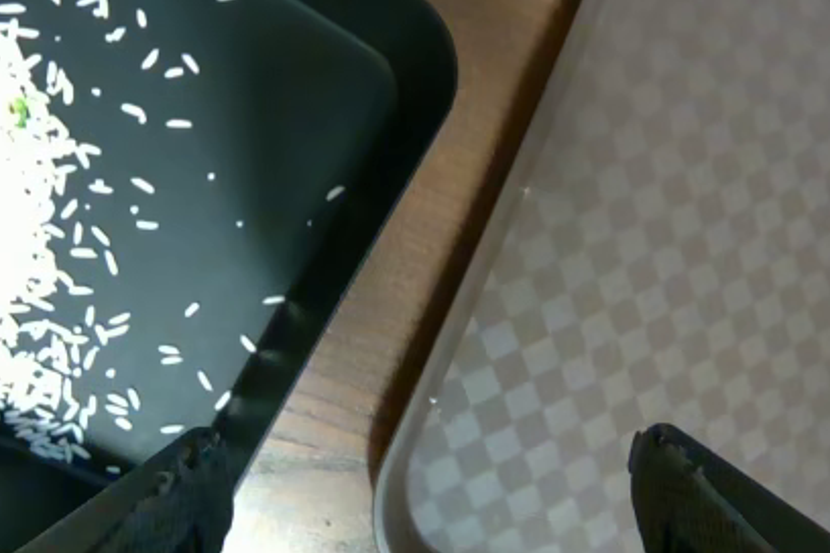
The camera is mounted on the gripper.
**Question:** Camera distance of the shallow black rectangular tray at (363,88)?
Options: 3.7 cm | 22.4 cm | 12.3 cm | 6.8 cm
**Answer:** 22.4 cm

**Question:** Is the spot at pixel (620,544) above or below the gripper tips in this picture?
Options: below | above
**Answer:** below

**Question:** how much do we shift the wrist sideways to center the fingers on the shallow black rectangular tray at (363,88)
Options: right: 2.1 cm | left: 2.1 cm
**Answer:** left: 2.1 cm

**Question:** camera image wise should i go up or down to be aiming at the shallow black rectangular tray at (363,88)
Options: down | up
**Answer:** up

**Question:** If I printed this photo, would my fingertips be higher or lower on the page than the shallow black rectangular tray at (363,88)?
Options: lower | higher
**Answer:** lower

